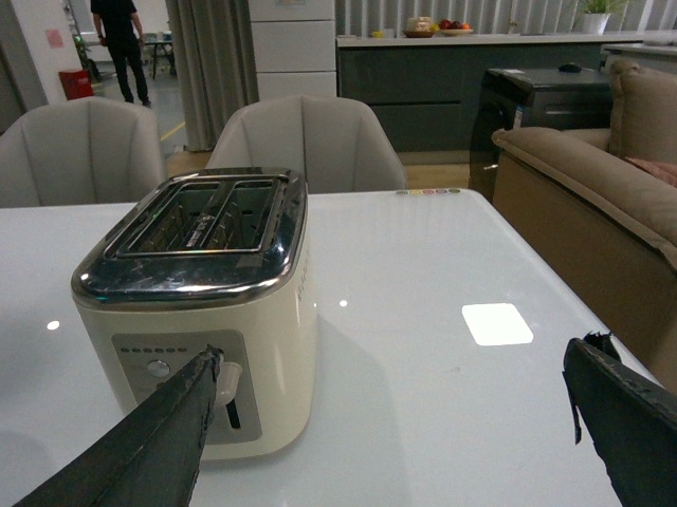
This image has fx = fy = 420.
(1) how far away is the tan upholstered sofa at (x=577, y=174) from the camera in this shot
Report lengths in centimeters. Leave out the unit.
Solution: 127.4
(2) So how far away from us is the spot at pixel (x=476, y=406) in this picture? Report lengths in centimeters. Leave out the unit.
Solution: 41.3
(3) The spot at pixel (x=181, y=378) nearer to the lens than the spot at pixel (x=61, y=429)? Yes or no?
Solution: yes
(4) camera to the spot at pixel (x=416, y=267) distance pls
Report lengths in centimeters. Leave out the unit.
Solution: 63.9
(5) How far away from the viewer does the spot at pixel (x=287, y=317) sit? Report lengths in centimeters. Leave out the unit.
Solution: 29.2
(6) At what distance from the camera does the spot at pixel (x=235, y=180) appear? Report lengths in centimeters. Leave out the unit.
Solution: 43.4
